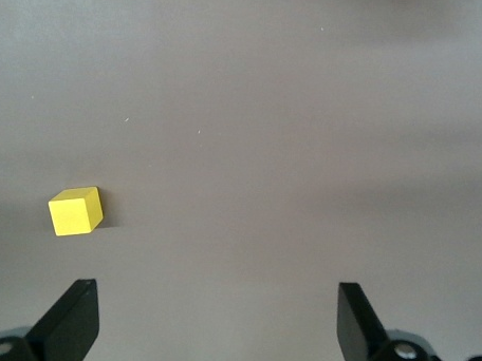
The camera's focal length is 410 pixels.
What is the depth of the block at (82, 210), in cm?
52.0
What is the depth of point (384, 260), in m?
0.596
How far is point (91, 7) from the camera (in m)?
0.521
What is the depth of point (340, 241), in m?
0.590
